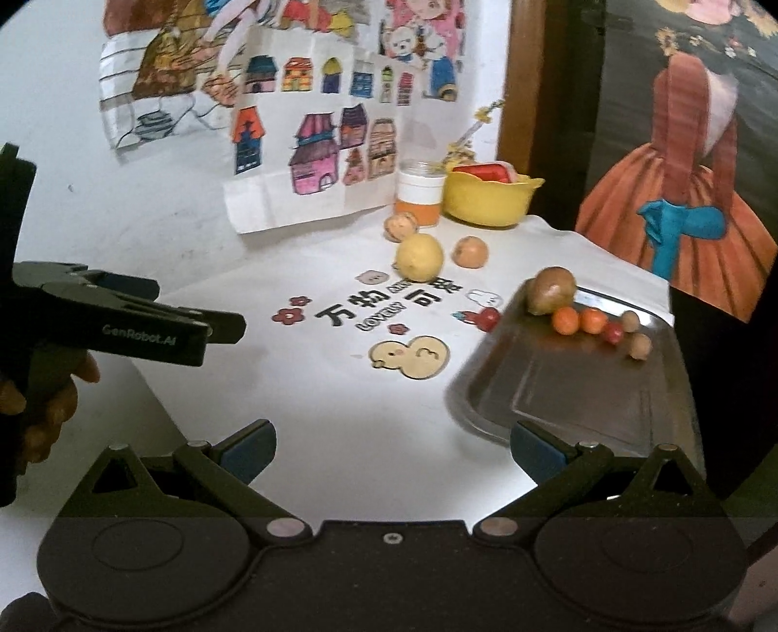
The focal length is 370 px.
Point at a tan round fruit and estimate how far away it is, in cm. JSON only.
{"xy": [419, 253], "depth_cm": 39.8}
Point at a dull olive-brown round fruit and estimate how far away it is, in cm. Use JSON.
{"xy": [552, 290], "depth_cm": 35.6}
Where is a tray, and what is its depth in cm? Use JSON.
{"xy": [576, 387], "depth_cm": 28.3}
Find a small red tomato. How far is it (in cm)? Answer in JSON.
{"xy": [614, 332], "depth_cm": 33.1}
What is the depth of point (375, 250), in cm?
50.4
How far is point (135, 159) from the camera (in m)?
0.263
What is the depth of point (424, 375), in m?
0.289
